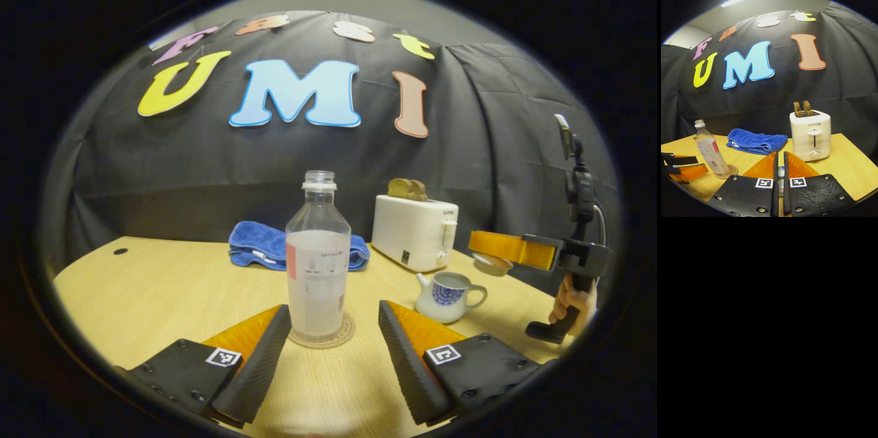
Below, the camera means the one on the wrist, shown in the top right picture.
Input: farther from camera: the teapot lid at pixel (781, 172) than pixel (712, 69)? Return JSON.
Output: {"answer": false}
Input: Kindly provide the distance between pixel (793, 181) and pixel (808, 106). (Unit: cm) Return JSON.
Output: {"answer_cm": 30.2}
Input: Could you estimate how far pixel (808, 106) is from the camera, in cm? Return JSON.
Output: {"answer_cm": 32.1}
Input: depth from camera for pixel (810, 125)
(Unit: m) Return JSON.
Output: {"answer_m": 0.235}
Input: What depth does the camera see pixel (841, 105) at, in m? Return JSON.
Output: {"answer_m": 0.415}
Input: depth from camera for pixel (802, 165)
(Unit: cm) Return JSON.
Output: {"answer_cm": 9.0}
